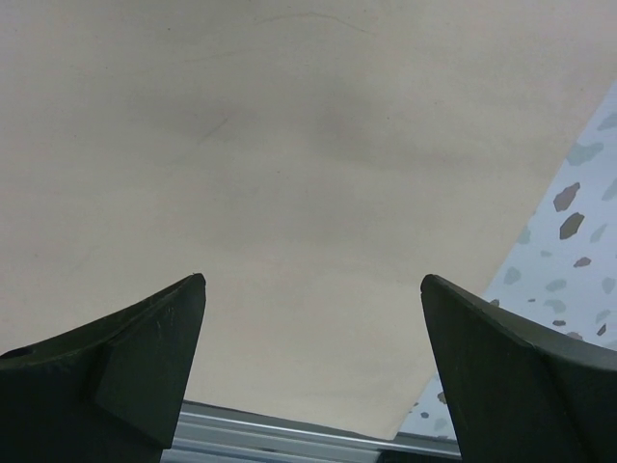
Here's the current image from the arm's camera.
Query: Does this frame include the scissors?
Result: no
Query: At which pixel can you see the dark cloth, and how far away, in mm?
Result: No dark cloth in view, so I can't say.
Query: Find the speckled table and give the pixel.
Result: (578, 231)
